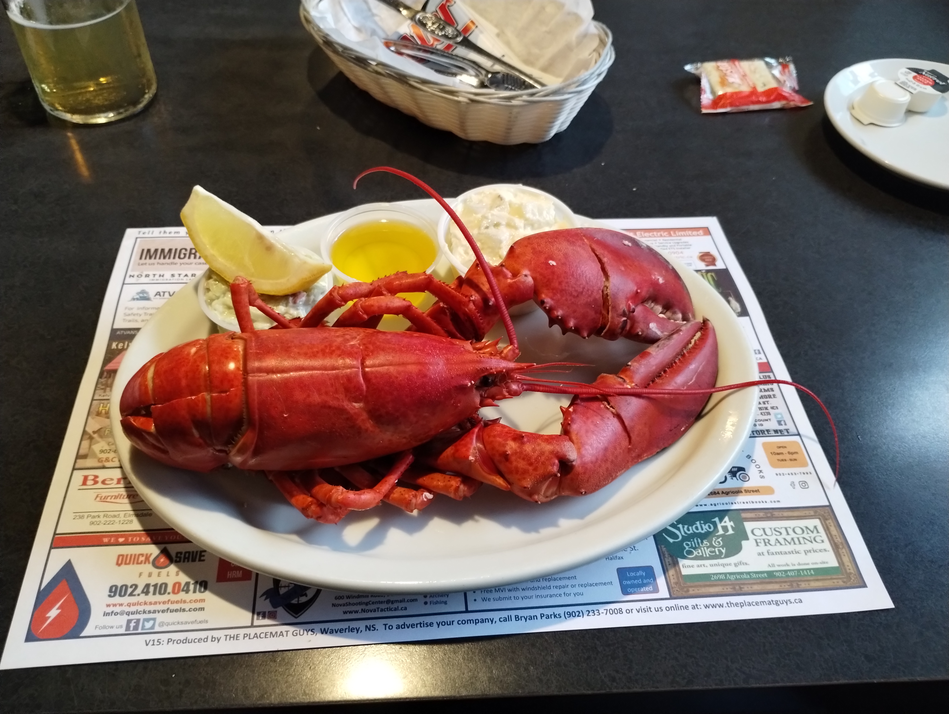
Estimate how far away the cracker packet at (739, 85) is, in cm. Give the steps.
Edge pixels: (701, 109), (811, 101)
Physical size ≈ 8.3 cm
Apparent size = sqrt((811 - 701)^2 + (109 - 101)^2) = 110 px
Focal length ≈ 770 px
Distance from the camera = focal length * physical size / apparent size = 770 * 8.3 / 110 = 58.1 cm
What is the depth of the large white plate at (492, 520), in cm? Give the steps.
Edge pixels: (116, 448), (755, 415)
Physical size ≈ 31.0 cm
Apparent size = sqrt((755 - 116)^2 + (448 - 415)^2) = 640 px
Distance from the camera = focal length * physical size / apparent size = 770 * 31.0 / 640 = 37.3 cm
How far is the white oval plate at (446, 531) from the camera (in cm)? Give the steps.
Edge pixels: (113, 434), (758, 402)
Physical size ≈ 31.3 cm
Apparent size = sqrt((758 - 113)^2 + (434 - 402)^2) = 646 px
Distance from the camera = focal length * physical size / apparent size = 770 * 31.3 / 646 = 37.3 cm
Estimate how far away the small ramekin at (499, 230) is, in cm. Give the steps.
Edge pixels: (448, 258), (563, 203)
Physical size ≈ 6.7 cm
Apparent size = sqrt((563 - 448)^2 + (258 - 203)^2) = 127 px
Distance from the camera = focal length * physical size / apparent size = 770 * 6.7 / 127 = 40.6 cm
